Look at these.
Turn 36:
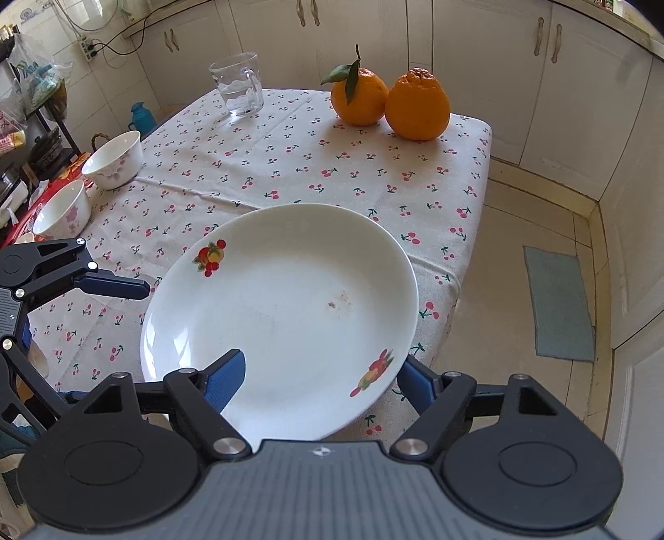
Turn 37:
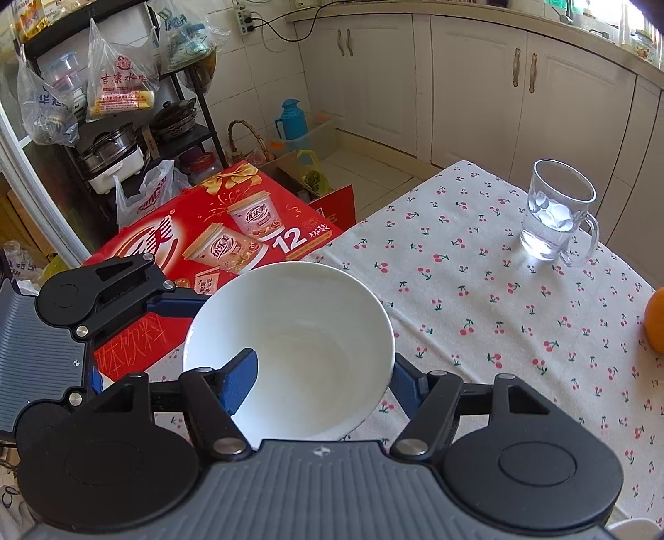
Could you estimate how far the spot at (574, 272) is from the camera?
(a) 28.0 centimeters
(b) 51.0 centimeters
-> a
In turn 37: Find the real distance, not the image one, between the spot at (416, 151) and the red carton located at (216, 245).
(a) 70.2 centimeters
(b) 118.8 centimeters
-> b
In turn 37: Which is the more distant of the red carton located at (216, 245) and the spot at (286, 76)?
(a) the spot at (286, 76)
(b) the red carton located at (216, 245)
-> a
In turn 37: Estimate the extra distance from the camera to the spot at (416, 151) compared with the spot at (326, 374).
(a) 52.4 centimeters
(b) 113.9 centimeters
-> b
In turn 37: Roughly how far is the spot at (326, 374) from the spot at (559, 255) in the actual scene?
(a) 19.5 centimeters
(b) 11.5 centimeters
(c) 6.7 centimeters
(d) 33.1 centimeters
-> d
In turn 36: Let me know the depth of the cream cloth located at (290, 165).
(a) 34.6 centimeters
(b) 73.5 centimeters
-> a
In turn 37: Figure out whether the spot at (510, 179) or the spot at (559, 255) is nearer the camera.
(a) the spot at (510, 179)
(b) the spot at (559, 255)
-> b
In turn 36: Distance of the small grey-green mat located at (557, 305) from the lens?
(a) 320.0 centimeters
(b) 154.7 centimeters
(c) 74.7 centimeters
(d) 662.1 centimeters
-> c
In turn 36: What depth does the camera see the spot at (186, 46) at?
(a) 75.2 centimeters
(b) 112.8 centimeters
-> b
